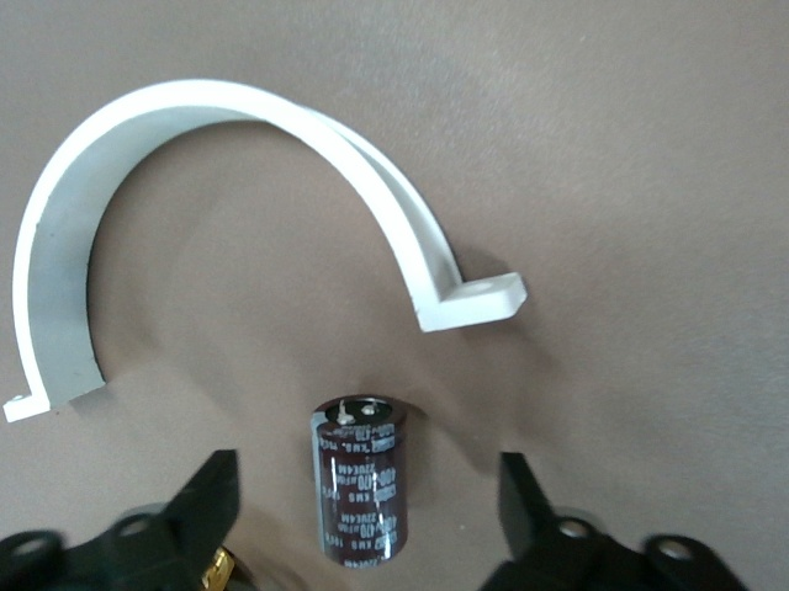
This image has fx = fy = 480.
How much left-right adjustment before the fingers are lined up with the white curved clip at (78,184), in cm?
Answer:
About 10.0cm to the left, I think.
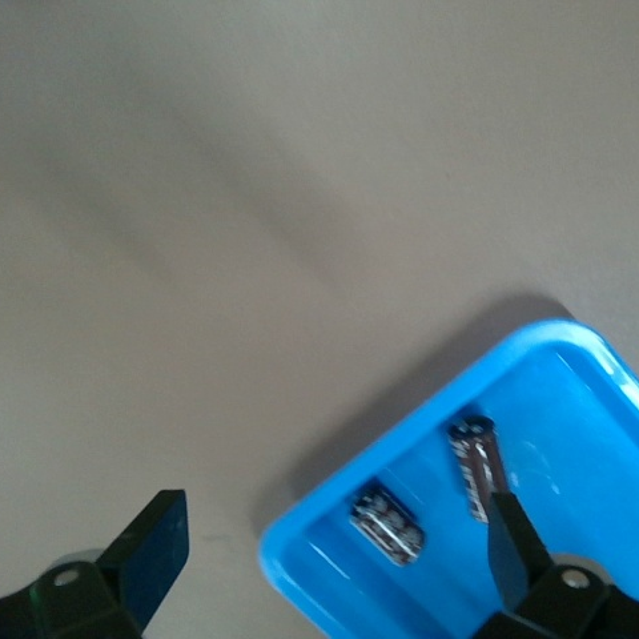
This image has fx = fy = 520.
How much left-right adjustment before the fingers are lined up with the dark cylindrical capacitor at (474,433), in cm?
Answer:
About 7.2cm to the right, I think.
